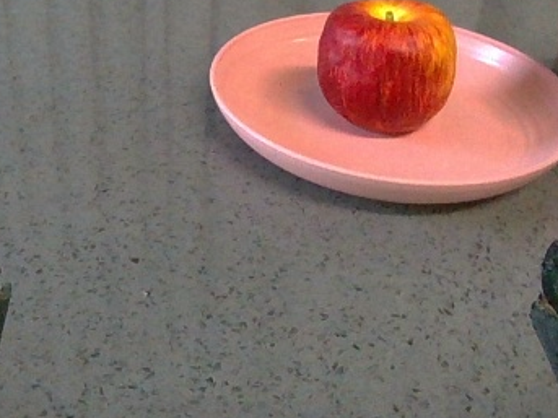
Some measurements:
Does the apple lie left or right of the jaws? Answer: right
Find the left/right offset of the plate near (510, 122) relative to the tips of the gripper. Don't use digits. Answer: sixteen centimetres right
How far forward, along the gripper's axis, is the apple from the tips of the jaws? Don't use digits. Answer: twenty centimetres
